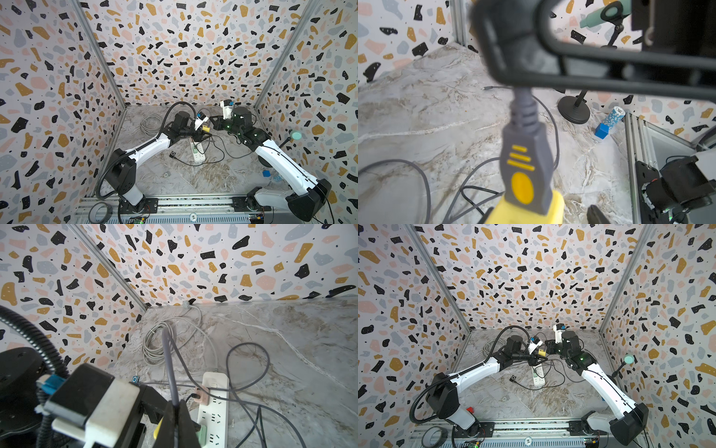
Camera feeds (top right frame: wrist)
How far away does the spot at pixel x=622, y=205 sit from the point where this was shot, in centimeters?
approx. 36.7 centimeters
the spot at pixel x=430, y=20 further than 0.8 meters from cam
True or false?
false
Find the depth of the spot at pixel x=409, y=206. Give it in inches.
approx. 10.7 inches
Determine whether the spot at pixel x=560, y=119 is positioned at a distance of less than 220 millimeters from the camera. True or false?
false
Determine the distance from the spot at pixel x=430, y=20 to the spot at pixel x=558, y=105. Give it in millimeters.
approx. 479 millimeters
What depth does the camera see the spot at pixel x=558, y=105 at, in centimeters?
approx. 53.5 centimeters
